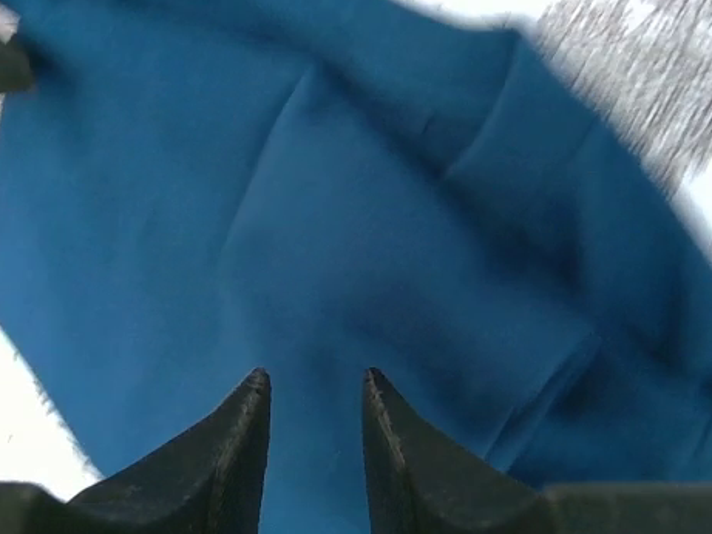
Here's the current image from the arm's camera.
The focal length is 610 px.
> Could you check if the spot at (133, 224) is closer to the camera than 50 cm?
yes
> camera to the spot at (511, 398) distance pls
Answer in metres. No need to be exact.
about 0.15 m
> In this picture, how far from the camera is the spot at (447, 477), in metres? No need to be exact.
about 0.08 m
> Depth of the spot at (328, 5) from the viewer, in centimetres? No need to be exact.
about 18 cm
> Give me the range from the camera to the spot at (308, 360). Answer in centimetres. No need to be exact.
about 18 cm
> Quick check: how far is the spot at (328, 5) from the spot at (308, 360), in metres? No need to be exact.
about 0.11 m
